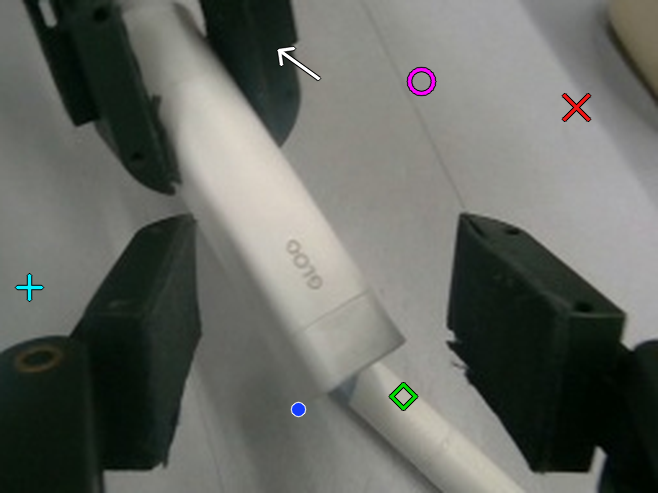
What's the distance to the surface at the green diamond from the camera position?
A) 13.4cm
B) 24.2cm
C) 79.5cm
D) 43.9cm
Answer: A
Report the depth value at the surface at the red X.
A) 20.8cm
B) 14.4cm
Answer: A
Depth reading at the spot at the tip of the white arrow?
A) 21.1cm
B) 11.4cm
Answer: B
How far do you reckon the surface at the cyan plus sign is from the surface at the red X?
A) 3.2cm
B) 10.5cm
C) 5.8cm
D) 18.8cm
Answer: D
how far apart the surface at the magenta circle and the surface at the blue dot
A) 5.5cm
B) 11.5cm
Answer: B
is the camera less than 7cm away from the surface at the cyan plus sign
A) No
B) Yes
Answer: A
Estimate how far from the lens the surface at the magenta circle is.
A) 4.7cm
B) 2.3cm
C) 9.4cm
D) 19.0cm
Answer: D
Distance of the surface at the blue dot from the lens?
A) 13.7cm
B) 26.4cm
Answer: A
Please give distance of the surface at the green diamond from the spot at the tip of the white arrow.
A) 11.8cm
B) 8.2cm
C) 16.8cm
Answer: B
